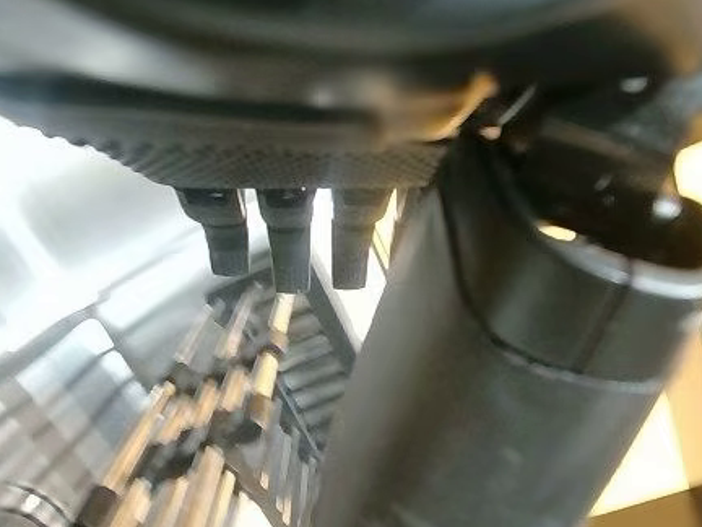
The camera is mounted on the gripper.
| nearer the camera, point (364, 96) or point (205, 169) | Point (364, 96) |
| point (397, 283) distance from viewpoint | 6.2 cm |
| point (553, 361) observed depth | 4.9 cm |
| 3D dist point (450, 428) to point (364, 96) | 3.8 cm |
